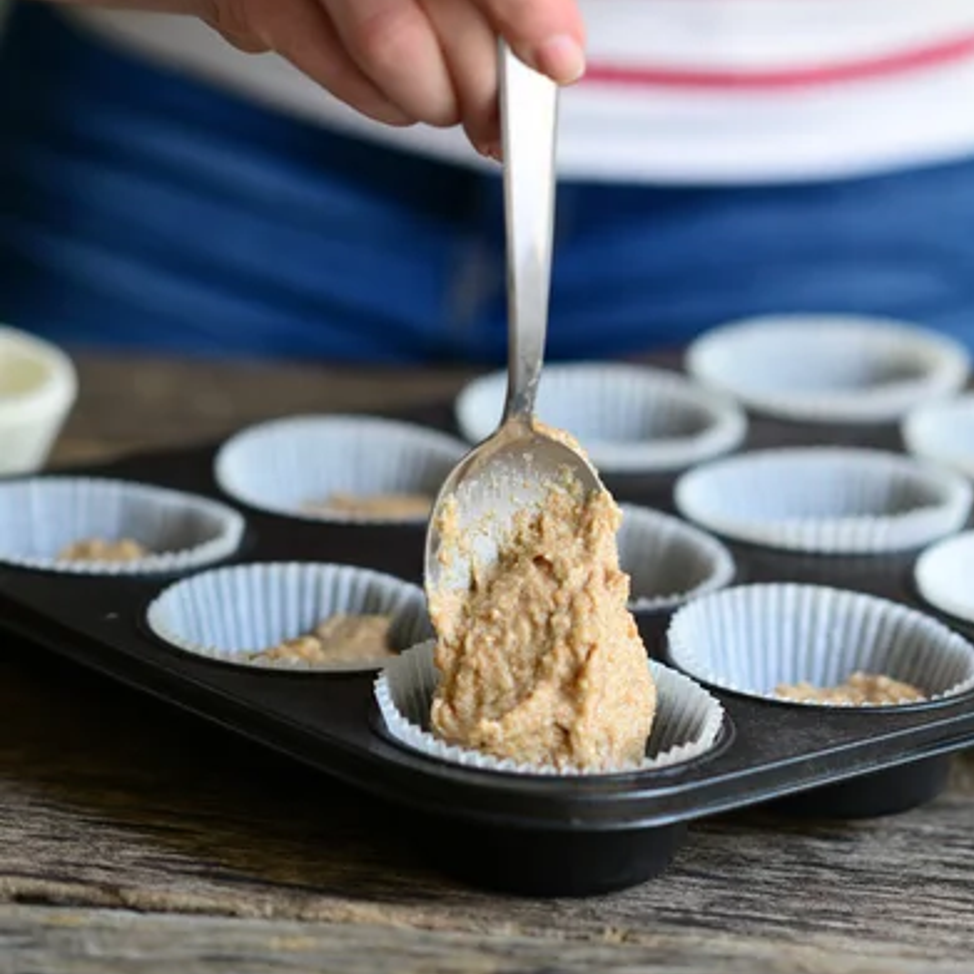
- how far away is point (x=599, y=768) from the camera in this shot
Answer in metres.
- 0.744 m
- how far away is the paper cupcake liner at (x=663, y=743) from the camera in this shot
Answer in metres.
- 0.776 m
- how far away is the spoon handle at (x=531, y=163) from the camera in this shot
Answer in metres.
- 0.739 m
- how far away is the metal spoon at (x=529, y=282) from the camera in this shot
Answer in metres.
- 0.750 m
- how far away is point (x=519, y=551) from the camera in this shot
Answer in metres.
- 0.785 m
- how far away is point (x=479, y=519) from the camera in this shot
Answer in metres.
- 0.795 m
